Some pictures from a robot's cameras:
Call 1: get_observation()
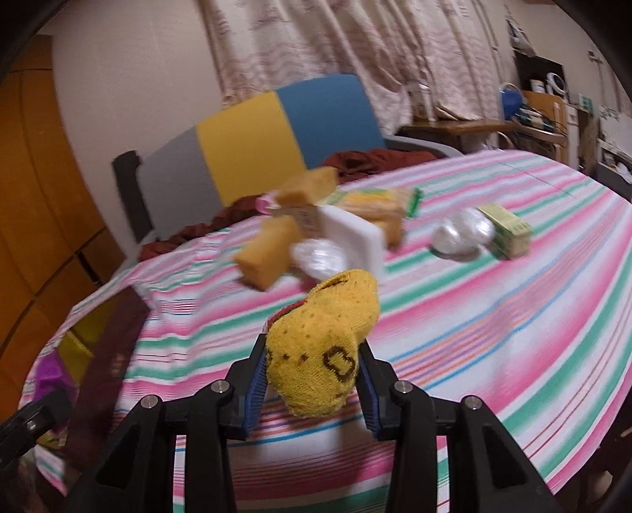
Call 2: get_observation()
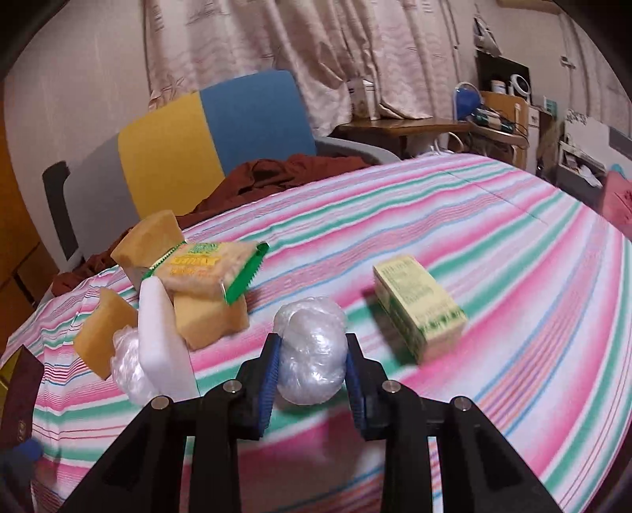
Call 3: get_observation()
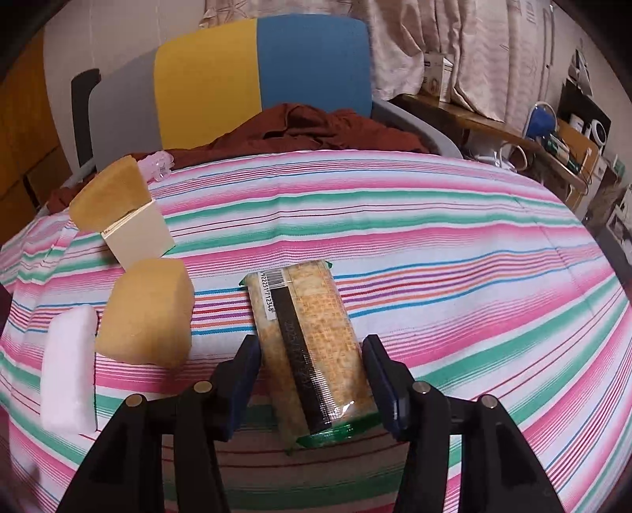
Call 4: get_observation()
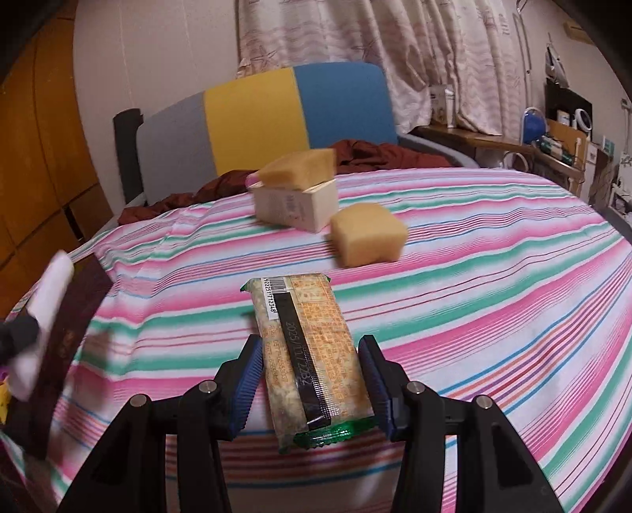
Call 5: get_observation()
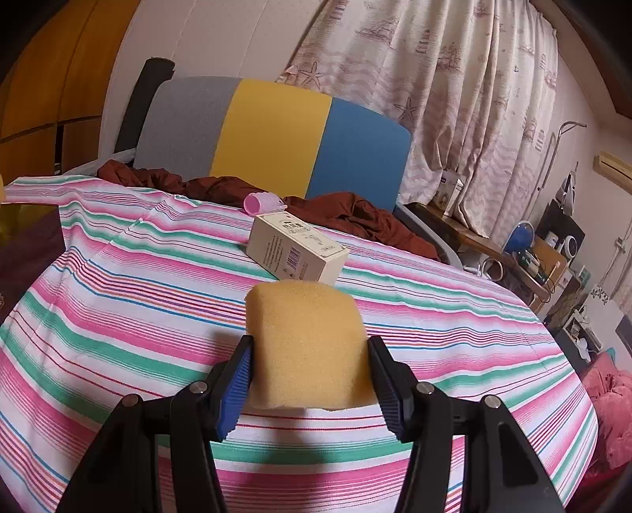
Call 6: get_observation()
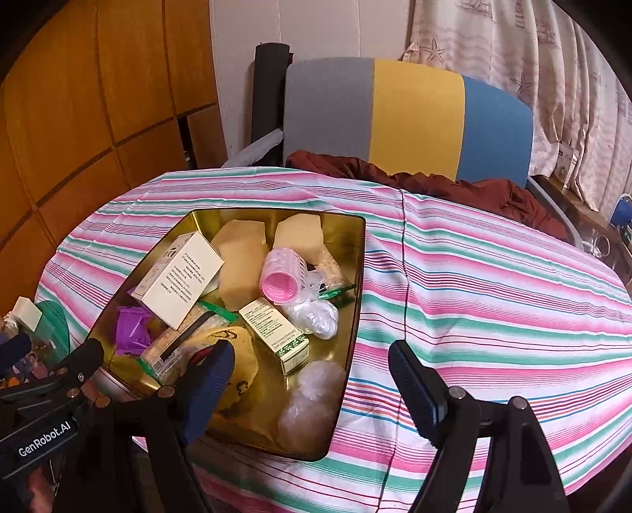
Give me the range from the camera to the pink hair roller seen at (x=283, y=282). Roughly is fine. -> About 0.22m
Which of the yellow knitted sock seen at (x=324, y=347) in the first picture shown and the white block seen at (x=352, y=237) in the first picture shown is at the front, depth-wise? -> The yellow knitted sock
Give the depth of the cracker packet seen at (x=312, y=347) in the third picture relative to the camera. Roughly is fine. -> About 0.11m
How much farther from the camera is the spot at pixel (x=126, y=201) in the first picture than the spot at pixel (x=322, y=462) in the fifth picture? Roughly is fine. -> 0.86m
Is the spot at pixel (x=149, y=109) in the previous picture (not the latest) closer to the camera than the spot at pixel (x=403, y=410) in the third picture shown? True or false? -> False
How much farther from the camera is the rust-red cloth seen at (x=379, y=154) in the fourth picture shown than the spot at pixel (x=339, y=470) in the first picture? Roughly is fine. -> 0.48m
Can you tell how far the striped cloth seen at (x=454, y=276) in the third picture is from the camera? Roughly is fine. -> About 0.16m
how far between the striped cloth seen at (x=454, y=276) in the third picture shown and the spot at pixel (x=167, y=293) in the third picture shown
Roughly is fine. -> About 0.19m
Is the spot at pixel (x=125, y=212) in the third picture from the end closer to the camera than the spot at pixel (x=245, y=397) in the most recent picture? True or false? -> False
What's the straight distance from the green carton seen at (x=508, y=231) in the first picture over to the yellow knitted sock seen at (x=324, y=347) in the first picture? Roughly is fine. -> About 0.22m
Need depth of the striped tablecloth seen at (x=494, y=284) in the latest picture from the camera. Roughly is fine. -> About 0.28m
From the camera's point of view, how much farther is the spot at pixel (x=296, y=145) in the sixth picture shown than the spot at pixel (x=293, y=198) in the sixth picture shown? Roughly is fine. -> About 0.51m
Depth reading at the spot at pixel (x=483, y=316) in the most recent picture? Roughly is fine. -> About 0.24m
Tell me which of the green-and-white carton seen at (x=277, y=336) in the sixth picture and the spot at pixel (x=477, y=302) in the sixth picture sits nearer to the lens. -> The green-and-white carton seen at (x=277, y=336) in the sixth picture
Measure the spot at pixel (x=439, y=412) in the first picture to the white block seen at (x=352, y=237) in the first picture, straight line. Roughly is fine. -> About 0.17m
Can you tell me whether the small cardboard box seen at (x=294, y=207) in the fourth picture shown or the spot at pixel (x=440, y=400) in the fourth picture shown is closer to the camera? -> The spot at pixel (x=440, y=400) in the fourth picture shown
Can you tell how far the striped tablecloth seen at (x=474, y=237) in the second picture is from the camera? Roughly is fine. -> About 0.21m
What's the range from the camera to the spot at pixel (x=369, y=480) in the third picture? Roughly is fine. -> About 0.08m
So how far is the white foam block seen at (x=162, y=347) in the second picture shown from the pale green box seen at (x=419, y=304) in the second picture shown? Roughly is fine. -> About 0.15m
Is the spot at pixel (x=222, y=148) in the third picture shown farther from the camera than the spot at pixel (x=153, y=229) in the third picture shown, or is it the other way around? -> The spot at pixel (x=222, y=148) in the third picture shown
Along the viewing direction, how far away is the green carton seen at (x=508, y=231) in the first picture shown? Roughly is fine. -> About 0.18m
